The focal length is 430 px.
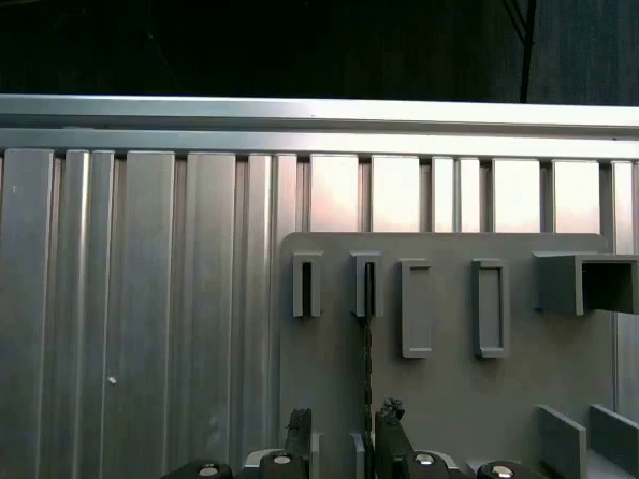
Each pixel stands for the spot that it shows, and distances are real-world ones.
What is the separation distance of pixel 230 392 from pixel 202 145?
0.611 ft

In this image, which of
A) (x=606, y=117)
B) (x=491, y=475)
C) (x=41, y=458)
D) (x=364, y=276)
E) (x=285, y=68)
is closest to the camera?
(x=491, y=475)

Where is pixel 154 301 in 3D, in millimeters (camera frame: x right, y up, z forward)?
(-124, -46, 315)

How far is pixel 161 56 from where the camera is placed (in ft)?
3.73

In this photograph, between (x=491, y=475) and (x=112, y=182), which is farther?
(x=112, y=182)

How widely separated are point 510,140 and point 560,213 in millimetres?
68

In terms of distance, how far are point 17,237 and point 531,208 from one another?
1.284 ft

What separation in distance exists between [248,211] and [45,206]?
0.506 feet

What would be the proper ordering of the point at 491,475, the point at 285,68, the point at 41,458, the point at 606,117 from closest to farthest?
the point at 491,475 → the point at 41,458 → the point at 606,117 → the point at 285,68

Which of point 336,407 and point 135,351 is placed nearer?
point 336,407

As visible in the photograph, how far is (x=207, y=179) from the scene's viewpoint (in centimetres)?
32.3

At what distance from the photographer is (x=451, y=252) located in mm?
281

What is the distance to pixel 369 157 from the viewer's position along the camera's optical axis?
0.33 m

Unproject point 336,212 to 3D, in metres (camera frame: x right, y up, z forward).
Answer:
(0.013, 0.021, 0.323)

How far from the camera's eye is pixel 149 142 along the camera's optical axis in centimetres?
32.2

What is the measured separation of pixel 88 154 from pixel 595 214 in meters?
0.39

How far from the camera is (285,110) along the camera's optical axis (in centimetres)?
32.3

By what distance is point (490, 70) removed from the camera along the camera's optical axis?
3.840ft

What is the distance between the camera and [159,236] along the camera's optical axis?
1.046ft

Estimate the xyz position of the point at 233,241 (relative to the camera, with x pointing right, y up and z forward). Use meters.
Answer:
(-0.064, -0.001, 0.319)

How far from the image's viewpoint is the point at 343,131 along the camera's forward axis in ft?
1.07

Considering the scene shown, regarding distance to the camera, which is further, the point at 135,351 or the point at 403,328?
the point at 135,351

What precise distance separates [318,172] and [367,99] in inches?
35.24
